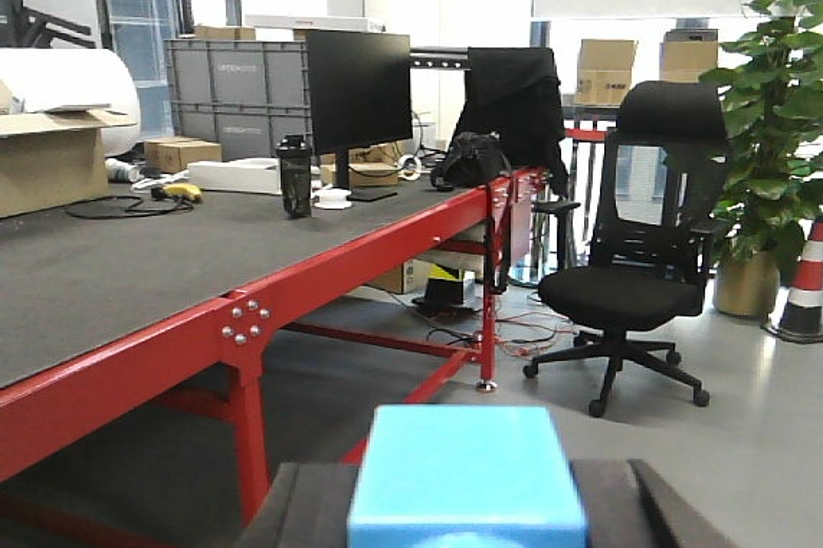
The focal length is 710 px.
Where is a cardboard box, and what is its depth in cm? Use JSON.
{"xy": [606, 59], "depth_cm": 313.0}
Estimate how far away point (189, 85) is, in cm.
237.7
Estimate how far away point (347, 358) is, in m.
2.754
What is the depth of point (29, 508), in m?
1.789
